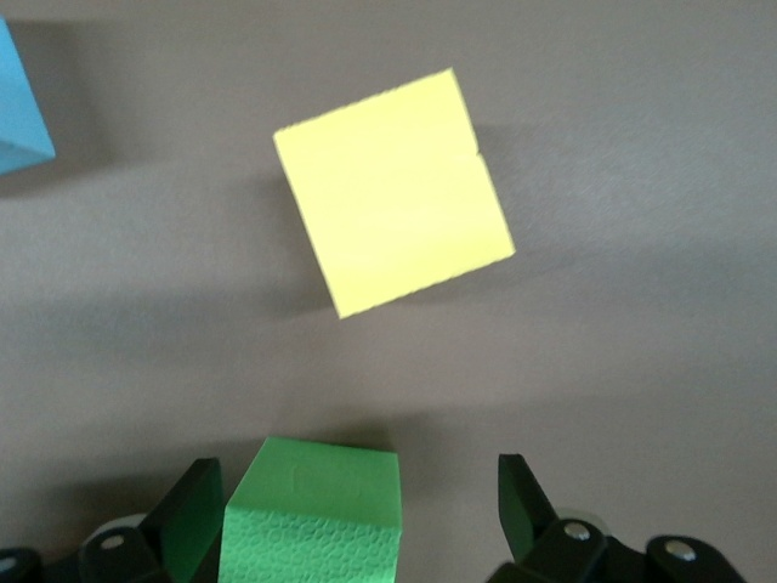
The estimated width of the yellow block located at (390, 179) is 60 millimeters.
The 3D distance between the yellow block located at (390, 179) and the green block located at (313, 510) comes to 114 millimeters.
